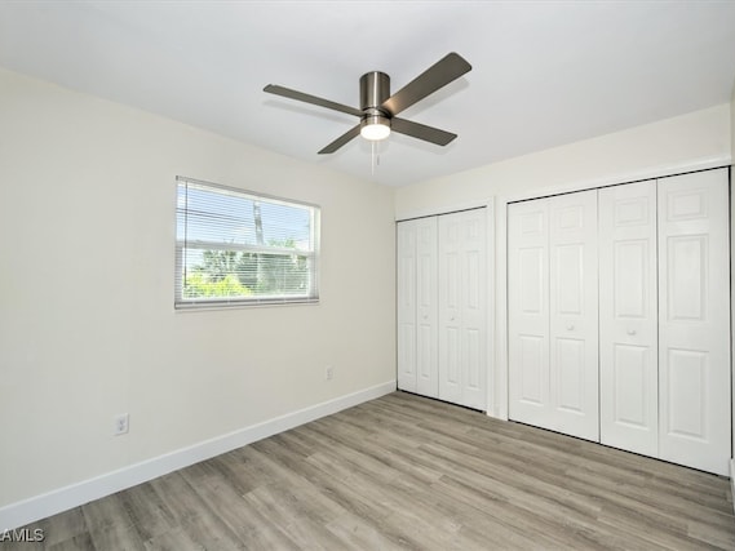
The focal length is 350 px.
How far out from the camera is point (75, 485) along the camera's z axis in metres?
2.09

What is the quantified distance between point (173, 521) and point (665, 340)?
341 cm

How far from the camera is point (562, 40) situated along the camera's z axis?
5.57ft

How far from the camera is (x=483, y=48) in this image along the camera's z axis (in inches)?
68.9

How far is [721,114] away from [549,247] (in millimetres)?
1355

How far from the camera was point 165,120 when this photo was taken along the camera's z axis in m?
2.50

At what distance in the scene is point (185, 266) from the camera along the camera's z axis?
2.61 metres

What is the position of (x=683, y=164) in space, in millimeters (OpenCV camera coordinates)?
(2225, -780, 2449)

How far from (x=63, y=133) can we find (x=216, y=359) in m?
1.75

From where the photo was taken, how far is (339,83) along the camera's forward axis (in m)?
2.02

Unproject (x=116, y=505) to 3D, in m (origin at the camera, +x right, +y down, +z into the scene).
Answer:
(-1.50, 1.38, 2.09)

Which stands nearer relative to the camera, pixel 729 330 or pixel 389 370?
pixel 729 330

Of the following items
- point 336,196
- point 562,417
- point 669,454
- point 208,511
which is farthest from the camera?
point 336,196

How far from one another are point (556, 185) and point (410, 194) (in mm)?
1619

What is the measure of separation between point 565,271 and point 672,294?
0.72 m

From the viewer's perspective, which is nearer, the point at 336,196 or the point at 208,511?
the point at 208,511

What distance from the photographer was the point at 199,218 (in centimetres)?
269

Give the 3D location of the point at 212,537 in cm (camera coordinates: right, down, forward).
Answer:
(-81, 138, 183)

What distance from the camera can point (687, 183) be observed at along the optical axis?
245 centimetres

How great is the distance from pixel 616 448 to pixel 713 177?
209 centimetres

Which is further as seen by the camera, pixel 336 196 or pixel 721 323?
pixel 336 196

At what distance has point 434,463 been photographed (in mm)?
2540

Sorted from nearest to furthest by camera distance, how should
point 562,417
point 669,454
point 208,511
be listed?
point 208,511 < point 669,454 < point 562,417
